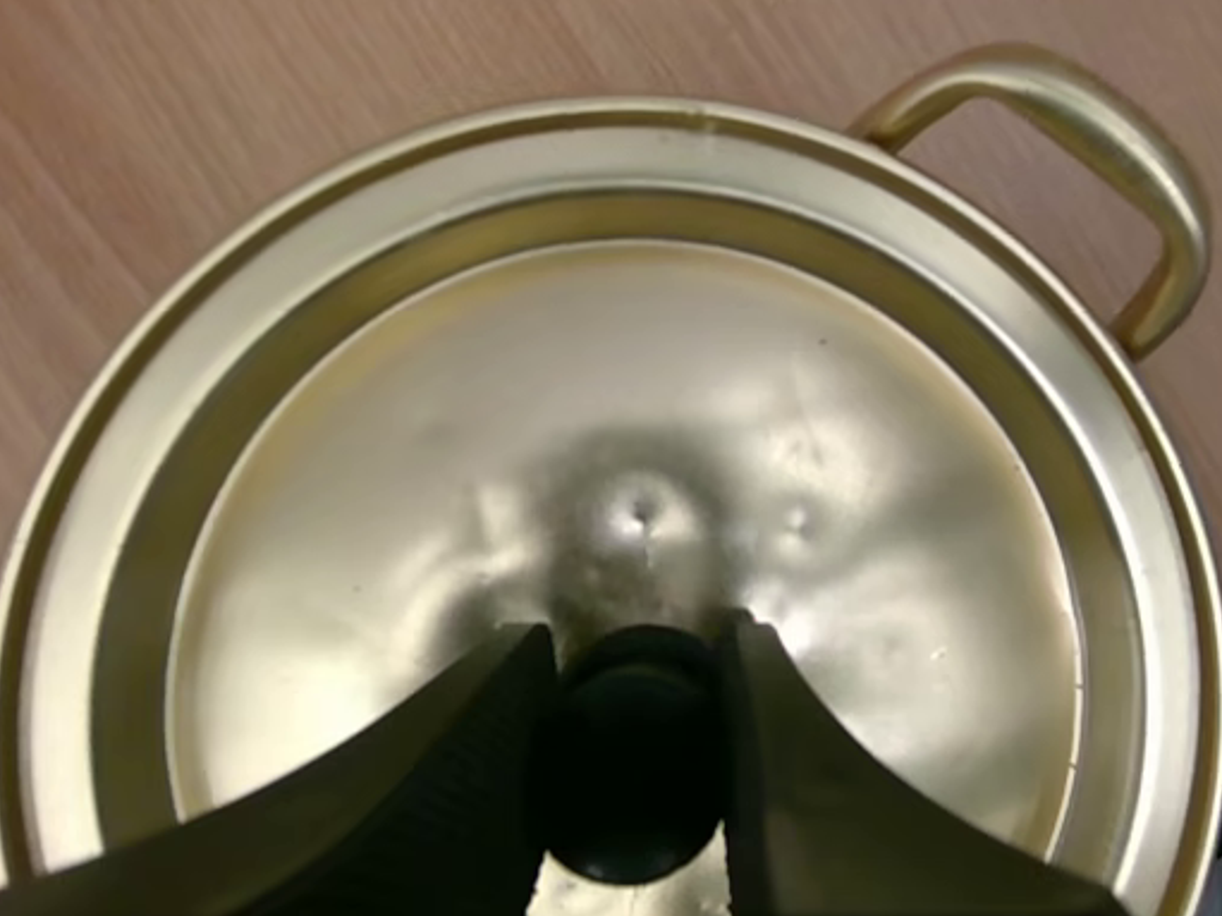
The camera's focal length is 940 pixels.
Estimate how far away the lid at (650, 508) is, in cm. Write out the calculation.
True size ≈ 15.6 cm
Opposite edges: (49, 469), (1206, 545)
Apparent size = √((1206 - 49)² + (545 - 469)²) = 1159 px
Distance = focal length × true size / apparent size = 940 × 15.6 / 1159 = 12.7 cm
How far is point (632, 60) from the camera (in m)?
0.20
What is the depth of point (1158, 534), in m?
0.13
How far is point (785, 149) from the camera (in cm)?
12.5
